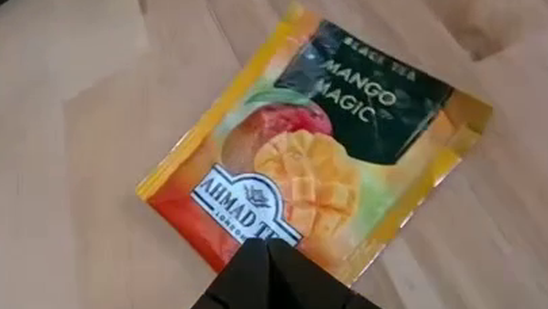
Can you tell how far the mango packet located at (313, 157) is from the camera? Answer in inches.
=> I'd estimate 4.3 in.
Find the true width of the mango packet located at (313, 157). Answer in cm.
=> 7.0 cm or so.
